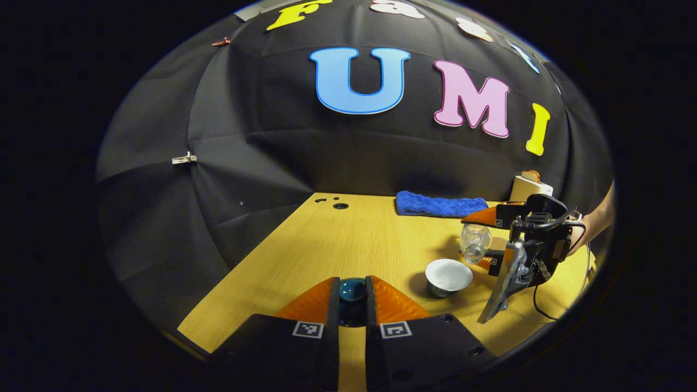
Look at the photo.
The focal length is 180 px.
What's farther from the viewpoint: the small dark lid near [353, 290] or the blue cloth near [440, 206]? blue cloth
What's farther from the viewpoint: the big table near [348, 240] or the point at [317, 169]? point at [317, 169]
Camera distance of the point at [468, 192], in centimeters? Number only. 59.1
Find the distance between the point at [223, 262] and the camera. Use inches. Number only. 20.9
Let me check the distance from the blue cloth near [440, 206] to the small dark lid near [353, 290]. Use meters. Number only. 0.546
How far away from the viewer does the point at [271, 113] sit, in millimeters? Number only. 515
